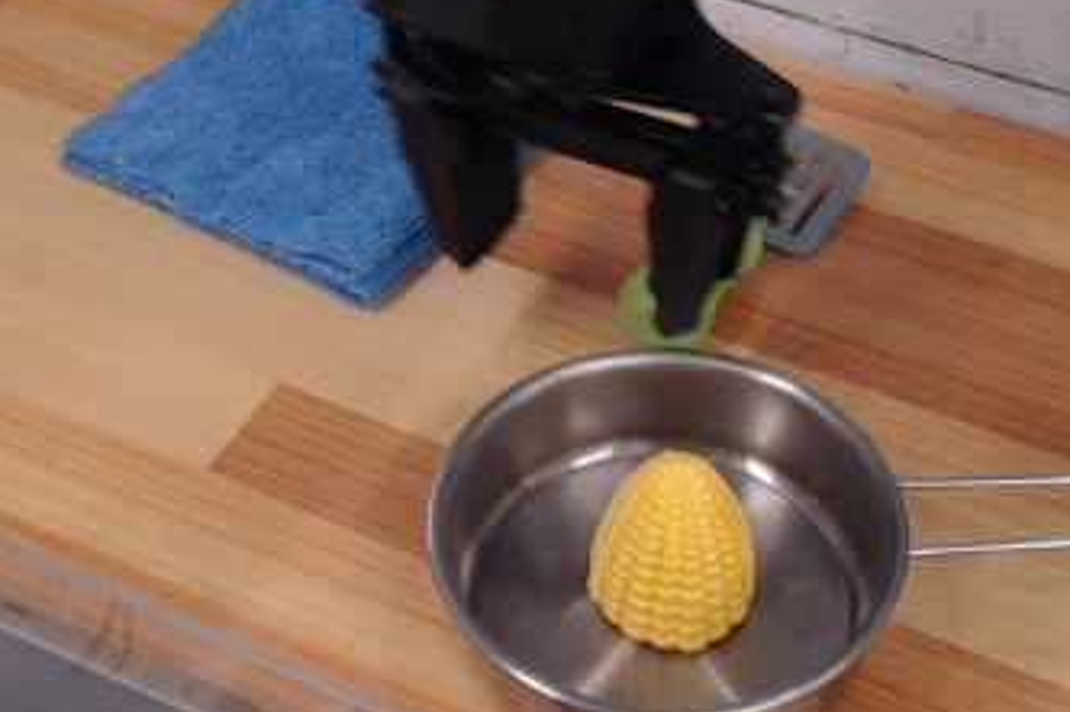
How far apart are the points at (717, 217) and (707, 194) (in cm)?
0.7
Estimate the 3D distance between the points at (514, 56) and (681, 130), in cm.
3.9
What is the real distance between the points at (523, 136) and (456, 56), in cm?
2.3
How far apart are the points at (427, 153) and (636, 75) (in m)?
0.06
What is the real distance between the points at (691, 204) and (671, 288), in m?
0.03
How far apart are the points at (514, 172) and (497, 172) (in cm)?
0.9
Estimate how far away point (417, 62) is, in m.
0.43
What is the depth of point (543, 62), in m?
0.41
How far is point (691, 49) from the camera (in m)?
0.41
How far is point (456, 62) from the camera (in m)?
0.43
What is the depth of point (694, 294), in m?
0.43
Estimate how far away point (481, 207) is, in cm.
45.9
